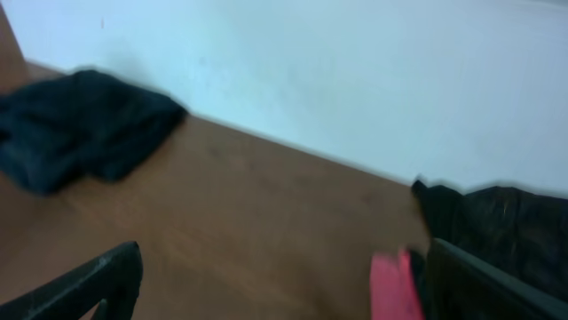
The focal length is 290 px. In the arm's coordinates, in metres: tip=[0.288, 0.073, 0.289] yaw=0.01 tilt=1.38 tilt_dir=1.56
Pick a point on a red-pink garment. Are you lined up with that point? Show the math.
Red-pink garment: pixel (395, 302)
Going straight down, the gripper lands: below the image
Gap right in the image ≈ 0.182 m
Gap up in the image ≈ 0.147 m
Image right, in the arm's axes = (cos(yaw), sin(yaw)) = (cos(0.01), sin(0.01)) = (1.000, 0.010)
Image up, in the arm's axes = (-sin(yaw), cos(yaw)) = (-0.010, 1.000)
Move = gap right × image right + gap up × image up = 0.182 × (1.000, 0.010) + 0.147 × (-0.010, 1.000) = (0.181, 0.149) m
Goal = tip + move = (0.288, 0.073) + (0.181, 0.149) = (0.469, 0.222) m
Distance to move = √(0.181² + 0.149²) = 0.234 m
Lined up (within 0.02 m)? 0.234 ≥ 0.02, so no
